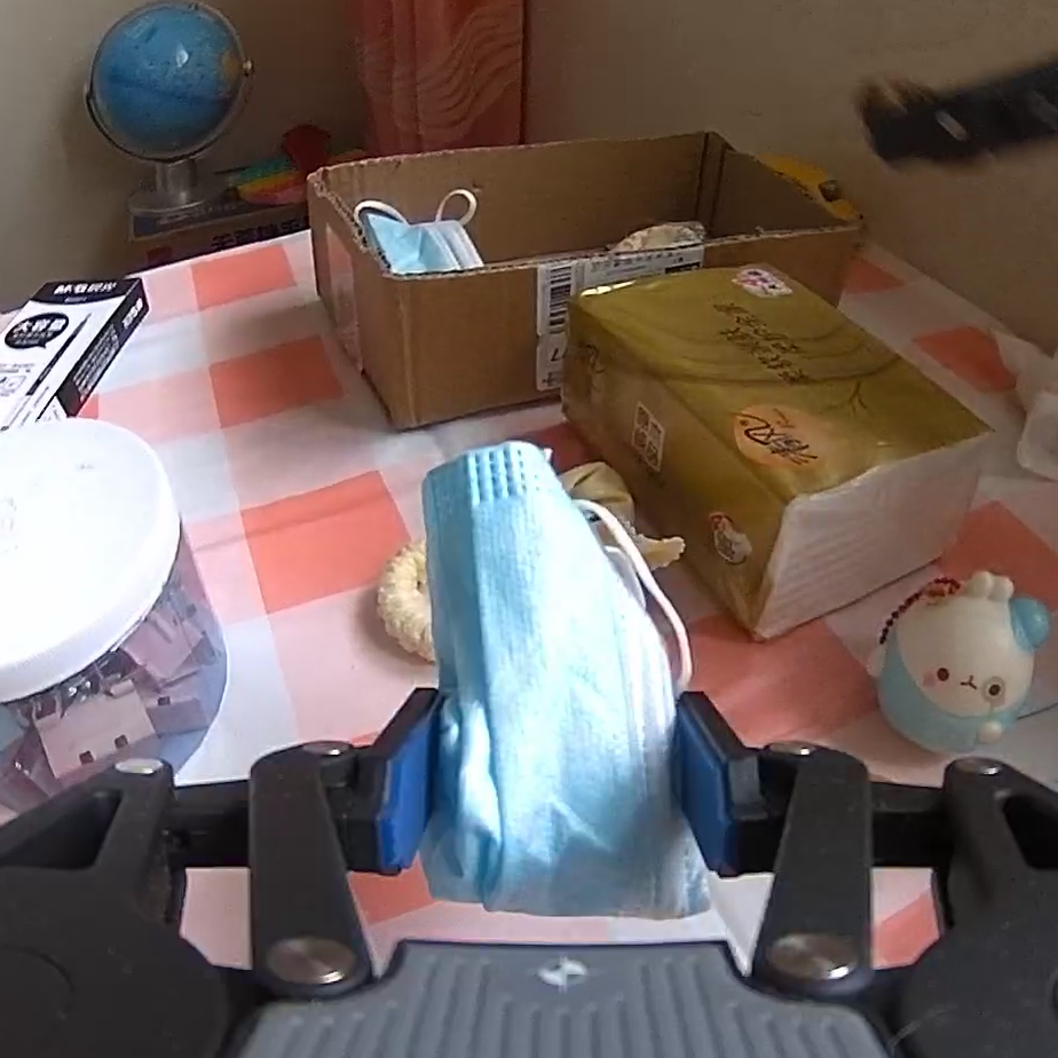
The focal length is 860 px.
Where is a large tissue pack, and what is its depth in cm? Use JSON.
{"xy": [810, 464], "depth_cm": 23.7}
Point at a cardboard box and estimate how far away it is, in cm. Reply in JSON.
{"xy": [454, 345], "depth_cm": 31.8}
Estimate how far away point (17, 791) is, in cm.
19.3
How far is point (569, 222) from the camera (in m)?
0.450
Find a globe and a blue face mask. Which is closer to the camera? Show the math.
Globe: at (167, 81), depth ≈ 86.6 cm
Blue face mask: at (555, 815), depth ≈ 12.3 cm
Comparison: 12.3 < 86.6
Closer to the camera: blue face mask
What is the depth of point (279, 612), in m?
0.268
